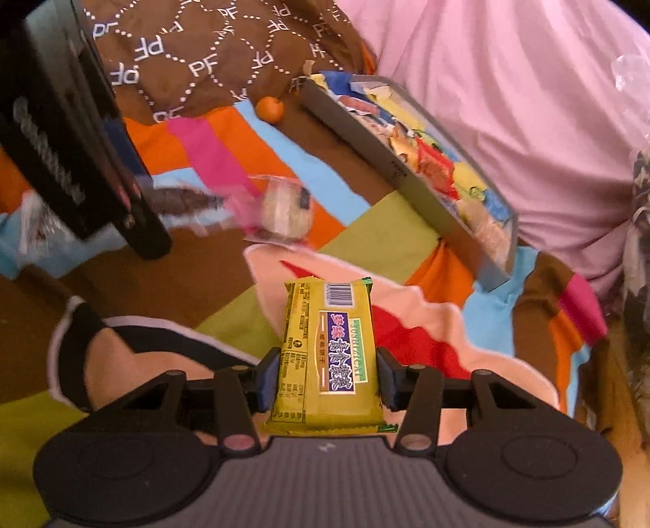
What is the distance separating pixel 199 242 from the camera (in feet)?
0.617

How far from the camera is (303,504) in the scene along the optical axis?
0.128ft

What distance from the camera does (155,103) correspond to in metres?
0.218

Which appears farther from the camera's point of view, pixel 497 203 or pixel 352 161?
pixel 497 203

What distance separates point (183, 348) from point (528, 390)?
275 millimetres

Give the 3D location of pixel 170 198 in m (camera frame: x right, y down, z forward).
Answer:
(-0.086, -0.046, 0.144)

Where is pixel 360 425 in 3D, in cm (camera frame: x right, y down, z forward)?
(1.3, 5.7, 11.0)

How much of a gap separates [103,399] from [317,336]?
106 mm

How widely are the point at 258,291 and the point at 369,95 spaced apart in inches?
16.21

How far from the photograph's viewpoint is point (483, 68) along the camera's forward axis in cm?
39.1

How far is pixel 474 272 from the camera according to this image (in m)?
0.323

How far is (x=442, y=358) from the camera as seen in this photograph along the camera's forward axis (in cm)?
23.3

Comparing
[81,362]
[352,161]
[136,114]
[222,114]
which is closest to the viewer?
[81,362]

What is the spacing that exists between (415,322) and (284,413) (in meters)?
0.180

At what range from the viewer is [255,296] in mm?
191

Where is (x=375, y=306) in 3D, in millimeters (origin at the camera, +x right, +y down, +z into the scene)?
(40, 21, 251)

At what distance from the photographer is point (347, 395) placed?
11.7 cm

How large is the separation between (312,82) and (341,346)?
0.318 m

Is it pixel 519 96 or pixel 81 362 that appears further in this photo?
pixel 519 96

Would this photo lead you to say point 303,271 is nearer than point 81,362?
No

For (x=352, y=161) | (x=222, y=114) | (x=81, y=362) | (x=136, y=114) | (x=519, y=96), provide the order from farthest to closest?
(x=519, y=96) → (x=352, y=161) → (x=222, y=114) → (x=136, y=114) → (x=81, y=362)

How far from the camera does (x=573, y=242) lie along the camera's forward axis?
43.3 centimetres

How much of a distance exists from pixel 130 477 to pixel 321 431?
83 millimetres
